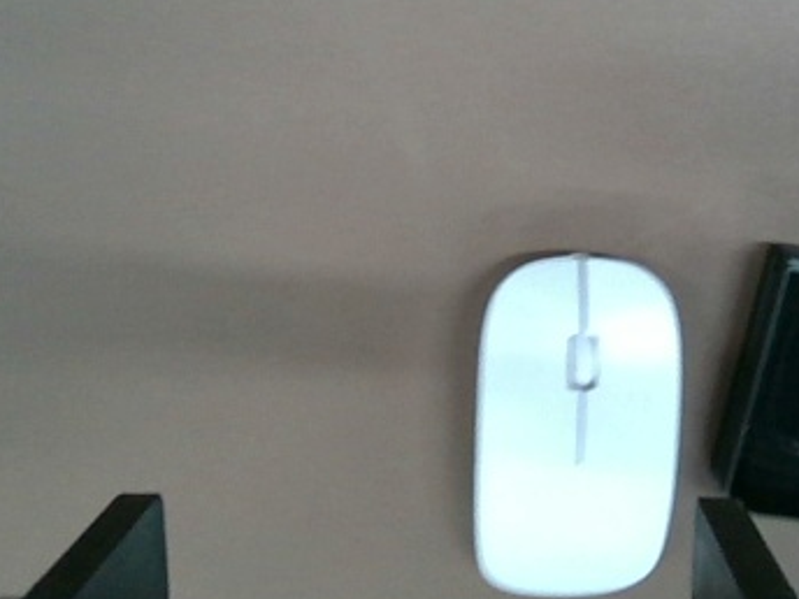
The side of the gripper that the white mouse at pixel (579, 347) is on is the right.
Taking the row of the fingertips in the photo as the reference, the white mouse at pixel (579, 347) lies above it.
